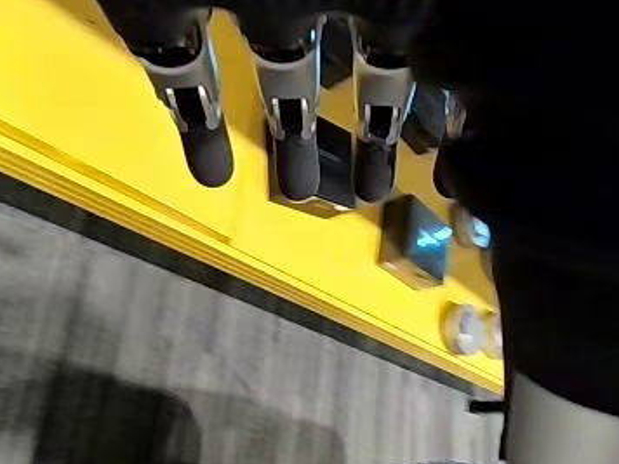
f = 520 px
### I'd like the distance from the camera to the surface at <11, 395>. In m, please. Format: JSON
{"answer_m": 0.570}

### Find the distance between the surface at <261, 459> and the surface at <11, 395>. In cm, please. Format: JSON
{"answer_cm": 34.0}

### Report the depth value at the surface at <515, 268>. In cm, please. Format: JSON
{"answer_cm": 7.8}

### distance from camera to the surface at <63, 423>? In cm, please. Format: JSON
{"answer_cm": 59.3}

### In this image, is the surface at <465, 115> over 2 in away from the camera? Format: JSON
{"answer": true}

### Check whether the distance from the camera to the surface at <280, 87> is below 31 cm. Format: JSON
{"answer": true}

